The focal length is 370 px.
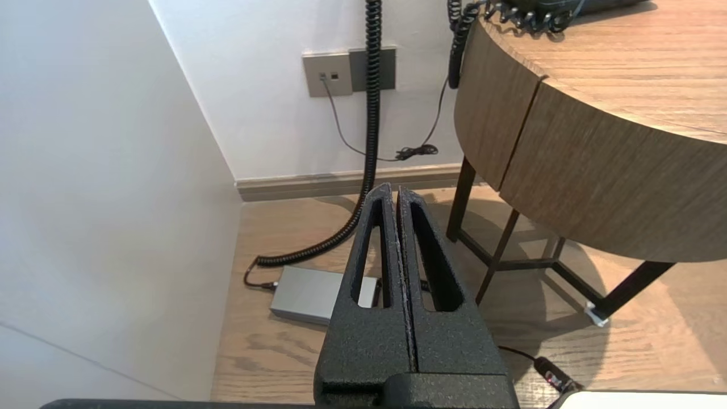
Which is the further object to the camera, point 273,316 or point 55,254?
point 273,316

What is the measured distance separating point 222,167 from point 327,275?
12.97 inches

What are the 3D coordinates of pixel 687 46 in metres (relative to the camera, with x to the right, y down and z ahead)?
(0.280, -0.141, 0.316)

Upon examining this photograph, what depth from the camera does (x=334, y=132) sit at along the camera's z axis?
78.6 cm

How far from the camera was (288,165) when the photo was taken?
854mm

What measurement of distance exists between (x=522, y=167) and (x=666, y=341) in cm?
61.1

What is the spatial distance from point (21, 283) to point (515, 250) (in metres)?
0.818

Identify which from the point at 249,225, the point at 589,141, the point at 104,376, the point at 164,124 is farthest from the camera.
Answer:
the point at 249,225

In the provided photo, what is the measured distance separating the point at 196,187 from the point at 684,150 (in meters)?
0.669

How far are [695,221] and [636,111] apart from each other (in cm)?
10.5

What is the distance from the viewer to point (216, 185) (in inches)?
29.79

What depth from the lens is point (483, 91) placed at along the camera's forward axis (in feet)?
1.188

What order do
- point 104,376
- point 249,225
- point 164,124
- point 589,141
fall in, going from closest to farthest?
point 589,141 → point 104,376 → point 164,124 → point 249,225

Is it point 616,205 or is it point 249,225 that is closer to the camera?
point 616,205

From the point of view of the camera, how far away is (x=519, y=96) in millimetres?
318

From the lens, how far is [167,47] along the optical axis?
59.4cm

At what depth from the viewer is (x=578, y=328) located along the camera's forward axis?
71.3 centimetres

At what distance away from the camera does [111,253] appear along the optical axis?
43.4 centimetres

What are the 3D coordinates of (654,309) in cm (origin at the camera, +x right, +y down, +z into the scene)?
(57.9, 19.8, 72.8)

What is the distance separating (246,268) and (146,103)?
39.9 cm

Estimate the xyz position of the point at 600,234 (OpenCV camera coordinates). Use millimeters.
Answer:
(219, 23, 339)

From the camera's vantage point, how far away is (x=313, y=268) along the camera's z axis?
802mm

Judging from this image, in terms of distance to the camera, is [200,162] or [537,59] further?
[200,162]
